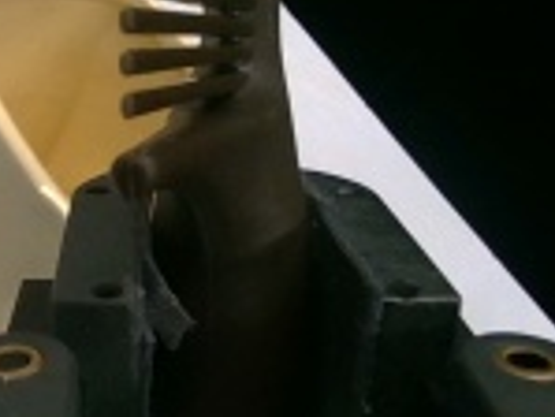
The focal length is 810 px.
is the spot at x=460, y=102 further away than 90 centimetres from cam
yes
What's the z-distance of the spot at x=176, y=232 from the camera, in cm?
9.0
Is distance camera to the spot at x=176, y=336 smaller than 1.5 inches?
no
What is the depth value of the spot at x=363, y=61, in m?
1.243
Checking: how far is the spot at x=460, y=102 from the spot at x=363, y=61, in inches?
6.2
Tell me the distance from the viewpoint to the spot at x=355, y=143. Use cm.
50.5
